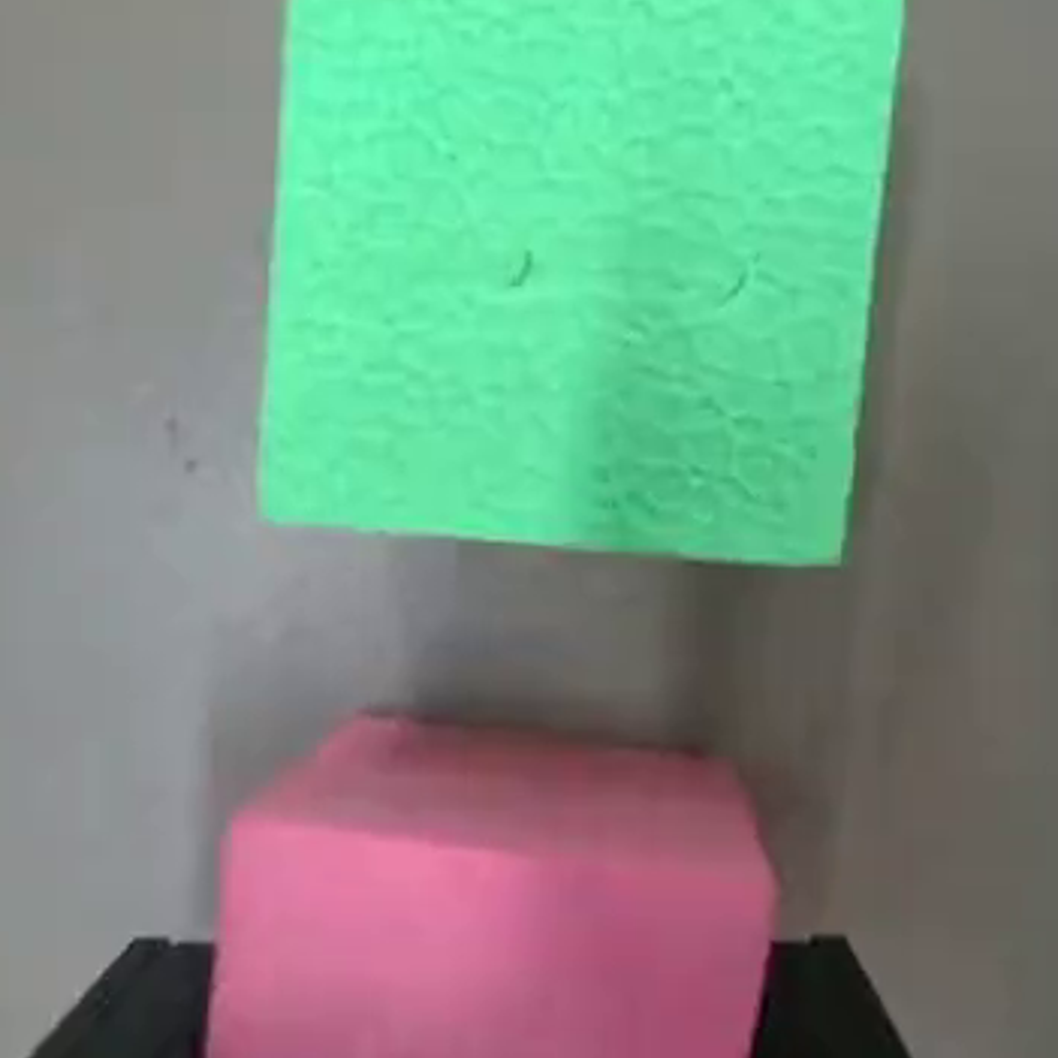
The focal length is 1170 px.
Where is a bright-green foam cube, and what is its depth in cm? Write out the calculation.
Position in the image: (580, 251)
Edges: (276, 212), (874, 262)
Span in pixels = √((874 - 276)² + (262 - 212)²) = 600 px
True span ≈ 5.9 cm
Depth = focal length · true span / span in pixels = 1170 · 5.9 / 600 = 11.5 cm
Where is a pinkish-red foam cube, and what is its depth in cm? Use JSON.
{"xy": [492, 987], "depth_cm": 12.2}
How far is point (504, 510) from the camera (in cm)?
11.7
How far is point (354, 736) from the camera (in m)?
0.167
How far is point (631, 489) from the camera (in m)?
0.117
